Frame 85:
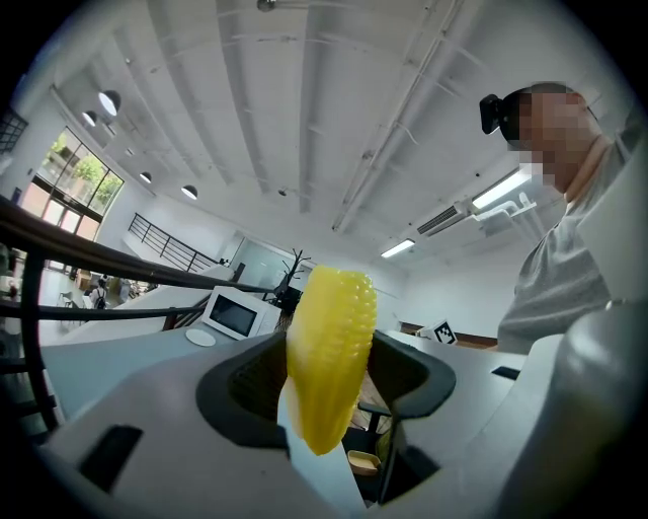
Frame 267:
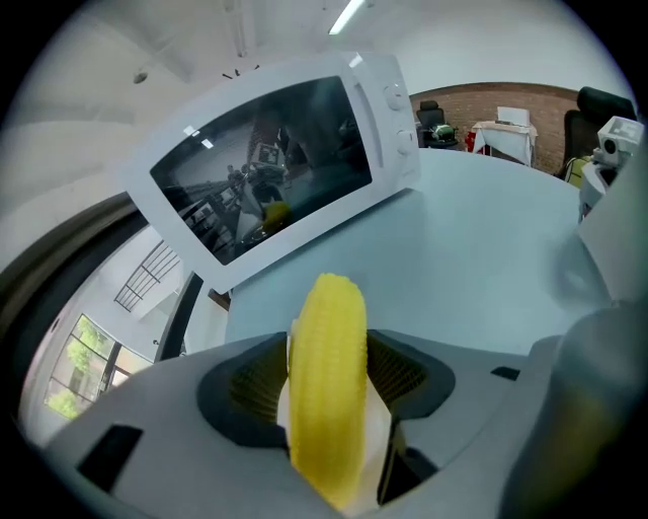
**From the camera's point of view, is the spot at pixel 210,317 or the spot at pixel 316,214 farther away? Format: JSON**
{"value": "spot at pixel 210,317"}

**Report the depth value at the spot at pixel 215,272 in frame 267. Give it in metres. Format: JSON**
{"value_m": 0.21}

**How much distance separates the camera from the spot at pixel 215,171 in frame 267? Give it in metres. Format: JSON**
{"value_m": 0.15}

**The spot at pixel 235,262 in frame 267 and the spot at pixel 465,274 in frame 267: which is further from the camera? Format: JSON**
{"value": "spot at pixel 235,262 in frame 267"}

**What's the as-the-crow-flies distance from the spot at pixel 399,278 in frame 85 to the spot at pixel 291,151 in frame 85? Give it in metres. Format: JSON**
{"value_m": 4.84}

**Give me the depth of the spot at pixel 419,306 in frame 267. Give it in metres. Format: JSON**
{"value_m": 0.12}

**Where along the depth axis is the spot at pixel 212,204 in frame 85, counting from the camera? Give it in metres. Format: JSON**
{"value_m": 4.59}

